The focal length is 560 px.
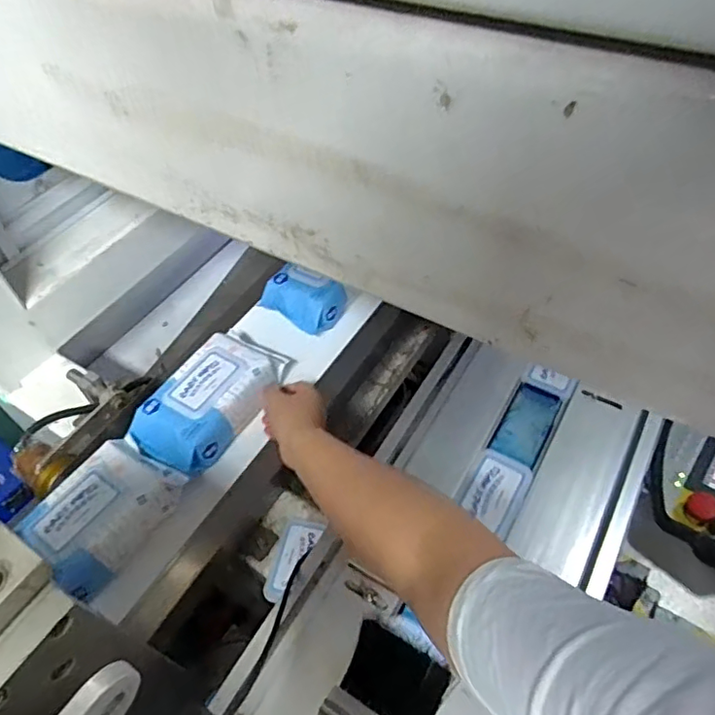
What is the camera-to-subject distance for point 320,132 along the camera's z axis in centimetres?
13.5

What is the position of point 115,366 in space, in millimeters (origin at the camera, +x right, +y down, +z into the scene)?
(-448, 17, 1026)

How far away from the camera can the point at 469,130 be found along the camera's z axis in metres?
0.112

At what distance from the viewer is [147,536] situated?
0.585 metres

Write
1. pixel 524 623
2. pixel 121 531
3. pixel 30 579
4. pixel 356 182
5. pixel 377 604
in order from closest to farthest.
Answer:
pixel 356 182
pixel 524 623
pixel 30 579
pixel 377 604
pixel 121 531

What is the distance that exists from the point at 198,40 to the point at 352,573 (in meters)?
0.495

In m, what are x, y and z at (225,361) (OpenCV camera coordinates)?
(-0.162, 0.005, 0.683)

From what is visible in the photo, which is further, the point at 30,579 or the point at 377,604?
the point at 377,604

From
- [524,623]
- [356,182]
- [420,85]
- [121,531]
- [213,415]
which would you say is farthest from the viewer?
[213,415]

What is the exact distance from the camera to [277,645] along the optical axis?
1.675 feet

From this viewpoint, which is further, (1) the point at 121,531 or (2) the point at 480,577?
(1) the point at 121,531

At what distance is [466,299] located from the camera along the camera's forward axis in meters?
0.147

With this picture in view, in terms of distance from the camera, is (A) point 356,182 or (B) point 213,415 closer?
(A) point 356,182

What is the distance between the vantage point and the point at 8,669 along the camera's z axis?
1.045 feet

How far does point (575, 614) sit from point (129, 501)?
45.4 cm

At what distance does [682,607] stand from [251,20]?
2.065ft

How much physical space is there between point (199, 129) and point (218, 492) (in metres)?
0.531

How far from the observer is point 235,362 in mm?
683

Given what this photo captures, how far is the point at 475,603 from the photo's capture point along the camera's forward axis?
32.1 centimetres

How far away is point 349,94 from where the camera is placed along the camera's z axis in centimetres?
12.3

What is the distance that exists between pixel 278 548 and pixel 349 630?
0.570ft

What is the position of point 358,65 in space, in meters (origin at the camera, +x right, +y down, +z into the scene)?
(0.000, -0.061, 0.117)

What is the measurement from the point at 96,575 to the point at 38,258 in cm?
50.6
